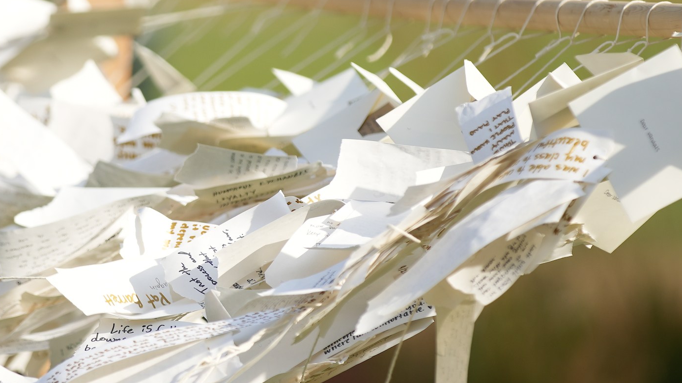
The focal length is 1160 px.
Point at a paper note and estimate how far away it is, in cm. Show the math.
Pixel: (468, 242)
Edge pixels: (355, 329), (565, 180)
Span in pixels = √((565 - 355)² + (329 - 180)²) = 257 px
Physical span ≈ 13.0 cm
Depth = focal length × physical span / span in pixels = 1160 × 13.0 / 257 = 58.7 cm
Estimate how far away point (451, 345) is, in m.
0.626
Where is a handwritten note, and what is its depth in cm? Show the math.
Pixel: (563, 158)
Edge pixels: (497, 179), (619, 146)
Span in pixels = √((619 - 497)² + (179 - 146)²) = 126 px
Physical span ≈ 6.5 cm
Depth = focal length × physical span / span in pixels = 1160 × 6.5 / 126 = 59.8 cm
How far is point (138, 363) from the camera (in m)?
0.616
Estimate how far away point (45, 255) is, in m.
0.759
